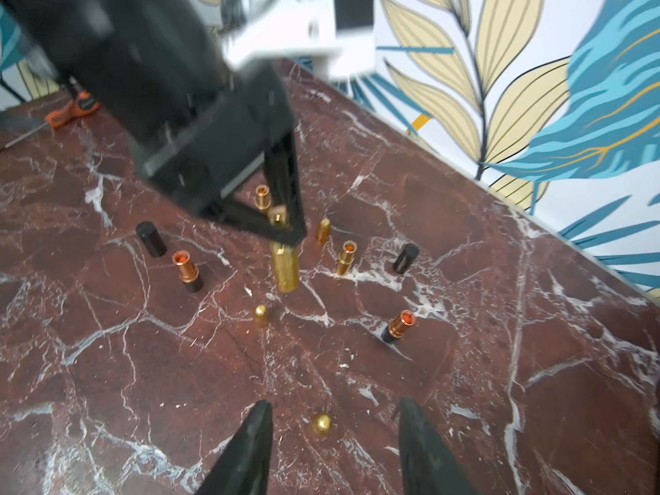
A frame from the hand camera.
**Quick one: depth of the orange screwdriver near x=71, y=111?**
Roughly 46.1 centimeters.

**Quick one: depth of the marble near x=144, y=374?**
Roughly 31.7 centimeters.

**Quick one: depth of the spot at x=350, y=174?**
Roughly 50.7 centimeters.

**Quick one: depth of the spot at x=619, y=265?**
Roughly 51.1 centimeters.

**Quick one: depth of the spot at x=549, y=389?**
Roughly 37.7 centimeters.

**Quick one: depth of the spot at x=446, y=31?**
Roughly 47.1 centimeters.

